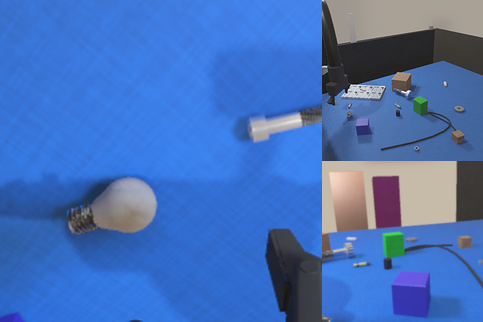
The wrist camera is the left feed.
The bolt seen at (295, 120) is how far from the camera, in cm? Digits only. 20.2
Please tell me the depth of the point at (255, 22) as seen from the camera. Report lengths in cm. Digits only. 19.4
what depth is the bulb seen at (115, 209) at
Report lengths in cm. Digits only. 20.6
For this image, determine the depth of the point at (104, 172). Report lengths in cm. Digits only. 22.6
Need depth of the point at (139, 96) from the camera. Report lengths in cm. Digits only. 20.9
